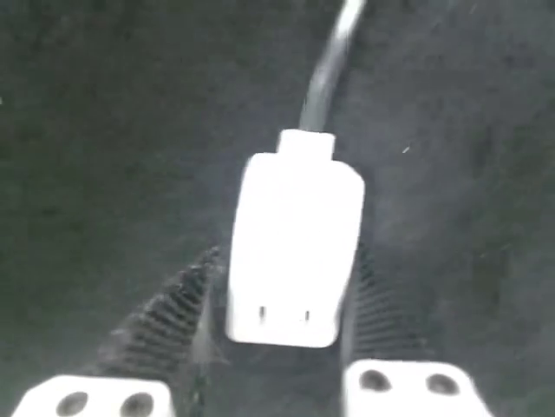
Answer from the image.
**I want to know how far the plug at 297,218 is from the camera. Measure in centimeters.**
9.9 cm

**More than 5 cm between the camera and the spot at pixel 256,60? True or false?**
True

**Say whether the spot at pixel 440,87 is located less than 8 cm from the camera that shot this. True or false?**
False

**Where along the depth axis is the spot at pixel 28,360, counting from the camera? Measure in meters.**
0.128 m

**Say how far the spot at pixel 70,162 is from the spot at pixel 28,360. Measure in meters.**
0.069 m

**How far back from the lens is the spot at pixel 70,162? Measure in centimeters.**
11.0 cm

